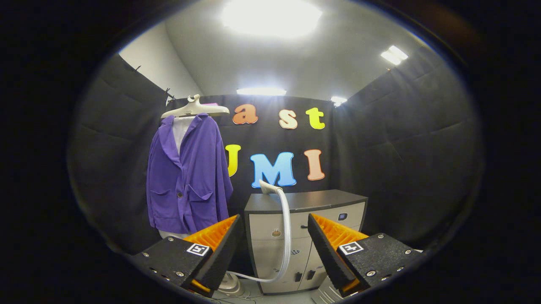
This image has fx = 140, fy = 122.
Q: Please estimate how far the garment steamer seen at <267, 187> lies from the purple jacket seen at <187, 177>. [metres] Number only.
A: 0.419
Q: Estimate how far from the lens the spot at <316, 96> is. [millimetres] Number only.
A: 3185
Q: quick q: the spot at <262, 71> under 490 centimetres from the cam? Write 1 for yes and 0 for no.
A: 1
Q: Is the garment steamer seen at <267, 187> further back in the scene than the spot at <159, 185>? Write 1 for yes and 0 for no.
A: 1
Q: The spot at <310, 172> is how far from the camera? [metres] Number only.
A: 1.119
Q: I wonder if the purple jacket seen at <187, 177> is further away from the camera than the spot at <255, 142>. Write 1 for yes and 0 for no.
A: 0
